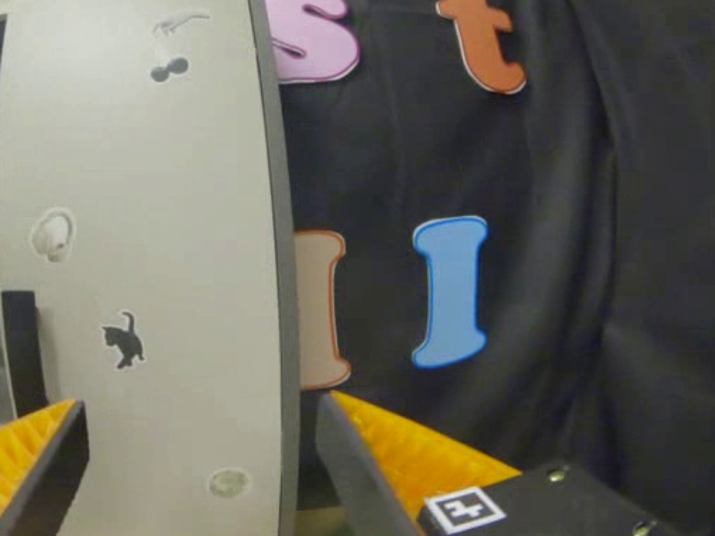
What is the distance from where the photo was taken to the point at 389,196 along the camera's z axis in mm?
810

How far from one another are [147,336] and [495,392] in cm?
79.4

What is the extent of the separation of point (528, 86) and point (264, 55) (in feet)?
2.343

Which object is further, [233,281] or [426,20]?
[426,20]

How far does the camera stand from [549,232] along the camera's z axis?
90.5 centimetres

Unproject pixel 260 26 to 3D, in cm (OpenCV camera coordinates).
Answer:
(-7.8, -26.4, 37.5)

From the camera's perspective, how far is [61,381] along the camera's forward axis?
0.325m

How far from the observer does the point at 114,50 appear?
0.332 meters

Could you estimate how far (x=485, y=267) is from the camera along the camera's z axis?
2.887 feet

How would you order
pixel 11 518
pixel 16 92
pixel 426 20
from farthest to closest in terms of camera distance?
pixel 426 20 > pixel 16 92 > pixel 11 518

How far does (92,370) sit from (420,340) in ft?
2.091

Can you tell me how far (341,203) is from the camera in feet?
2.587

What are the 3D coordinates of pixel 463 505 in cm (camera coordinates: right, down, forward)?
(2.8, 5.8, 8.6)

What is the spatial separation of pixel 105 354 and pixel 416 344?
0.626m

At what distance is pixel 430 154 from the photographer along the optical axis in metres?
0.822

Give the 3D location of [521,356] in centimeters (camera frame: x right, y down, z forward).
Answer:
(36.6, 21.5, 92.9)

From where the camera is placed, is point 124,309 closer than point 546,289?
Yes

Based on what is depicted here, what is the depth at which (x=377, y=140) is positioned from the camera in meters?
0.792

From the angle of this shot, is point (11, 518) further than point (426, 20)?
No

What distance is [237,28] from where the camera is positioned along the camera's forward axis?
36.5cm

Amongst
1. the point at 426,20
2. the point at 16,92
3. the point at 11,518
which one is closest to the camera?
the point at 11,518

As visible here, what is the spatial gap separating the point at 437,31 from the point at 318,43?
0.859ft

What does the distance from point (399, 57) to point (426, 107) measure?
0.122 meters
